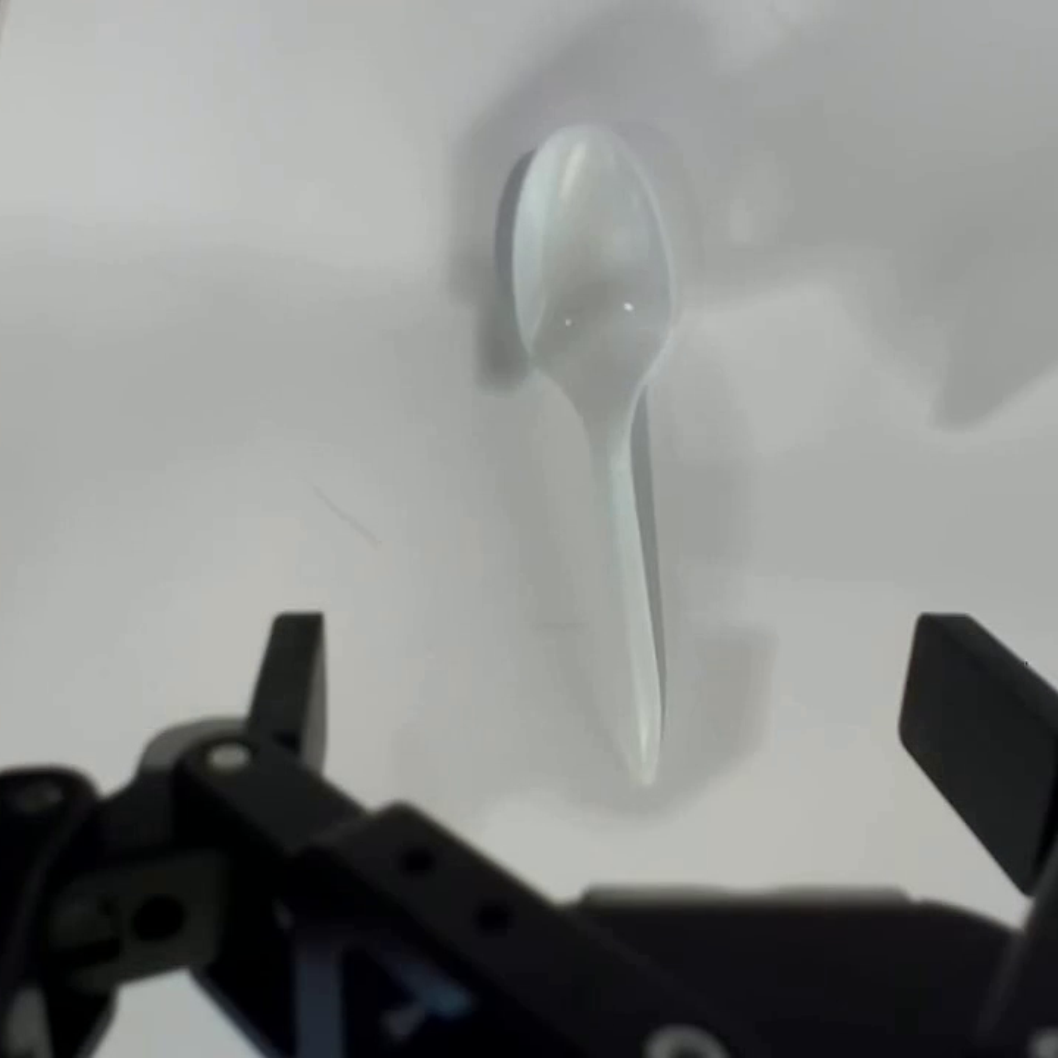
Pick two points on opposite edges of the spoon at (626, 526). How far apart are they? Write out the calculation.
Physical span ~ 13.9 cm
Endpoints: (570, 126), (659, 752)
Apparent span = sqrt((659 - 570)**2 + (752 - 126)**2) = 632 px
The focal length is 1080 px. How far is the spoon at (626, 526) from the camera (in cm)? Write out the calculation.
Depth = focal length * physical span / apparent span = 1080 * 13.9 / 632 = 23.8 cm
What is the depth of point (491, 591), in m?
0.24
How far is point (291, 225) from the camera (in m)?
0.22
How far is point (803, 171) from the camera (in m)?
0.21
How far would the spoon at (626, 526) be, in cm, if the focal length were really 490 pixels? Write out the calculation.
Depth = focal length * physical span / apparent span = 490 * 13.9 / 632 = 10.8 cm
